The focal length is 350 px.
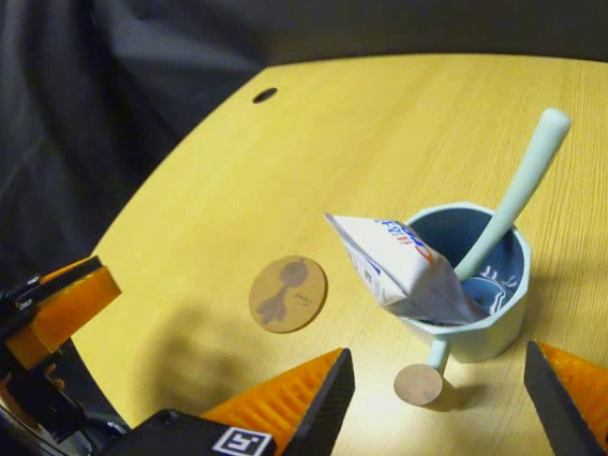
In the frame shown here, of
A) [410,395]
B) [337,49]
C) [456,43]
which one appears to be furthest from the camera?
[337,49]

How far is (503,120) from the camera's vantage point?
0.33m

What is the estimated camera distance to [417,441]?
0.612 feet

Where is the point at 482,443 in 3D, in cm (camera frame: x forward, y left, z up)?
(16.3, -9.5, -16.3)

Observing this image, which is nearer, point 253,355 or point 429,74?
point 253,355

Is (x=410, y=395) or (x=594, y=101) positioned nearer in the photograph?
(x=410, y=395)

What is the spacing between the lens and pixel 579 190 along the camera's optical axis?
22.9cm

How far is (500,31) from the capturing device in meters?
0.39

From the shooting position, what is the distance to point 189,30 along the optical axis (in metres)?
0.72

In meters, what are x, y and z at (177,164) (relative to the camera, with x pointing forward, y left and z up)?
(0.643, 0.258, 0.129)

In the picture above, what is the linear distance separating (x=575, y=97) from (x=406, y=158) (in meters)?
0.24

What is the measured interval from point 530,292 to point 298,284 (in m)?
0.20

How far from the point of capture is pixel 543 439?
0.463 ft

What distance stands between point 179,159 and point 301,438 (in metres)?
0.66

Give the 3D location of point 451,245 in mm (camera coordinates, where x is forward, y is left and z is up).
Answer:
(197, -89, -13)

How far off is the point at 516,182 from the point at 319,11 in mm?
580

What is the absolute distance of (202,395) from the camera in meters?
0.30

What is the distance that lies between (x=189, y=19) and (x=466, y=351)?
2.997 ft

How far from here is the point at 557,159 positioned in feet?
0.86

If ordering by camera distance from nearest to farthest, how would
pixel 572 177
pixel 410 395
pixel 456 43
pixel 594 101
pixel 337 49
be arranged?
pixel 410 395 → pixel 572 177 → pixel 594 101 → pixel 456 43 → pixel 337 49

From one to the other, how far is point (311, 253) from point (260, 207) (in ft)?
0.39

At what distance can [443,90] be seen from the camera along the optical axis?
423mm

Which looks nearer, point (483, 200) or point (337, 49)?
point (483, 200)
